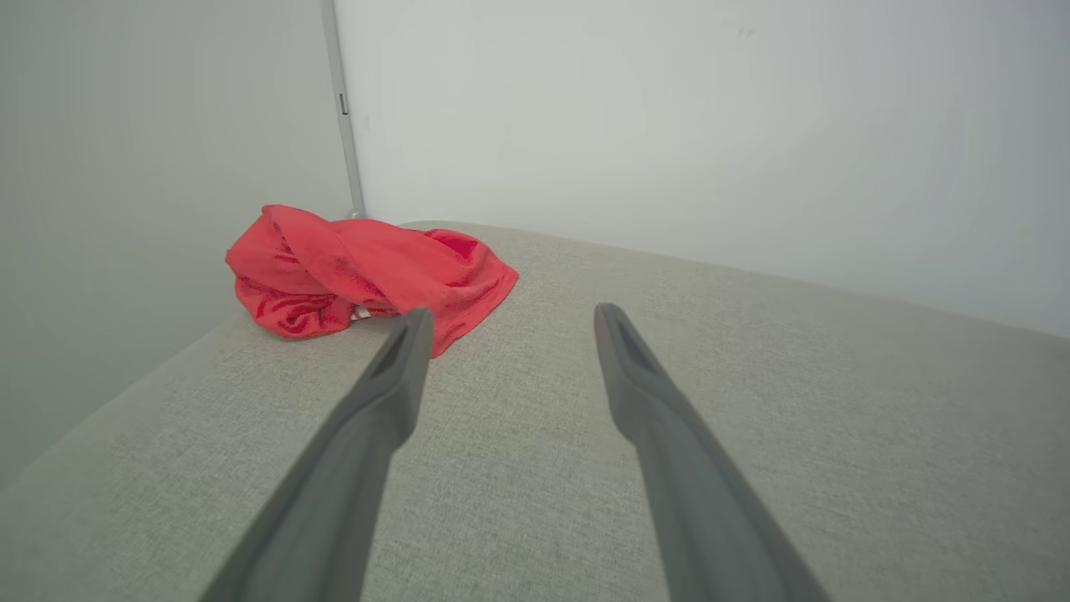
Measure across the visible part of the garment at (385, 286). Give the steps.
Physical size ≈ 22.9 cm
Endpoints: (226, 262), (498, 303)
Apparent size = √((498 - 226)² + (303 - 262)²) = 275 px
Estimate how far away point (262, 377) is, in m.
0.285
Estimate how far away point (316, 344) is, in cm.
31.5
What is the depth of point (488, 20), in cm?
63.4
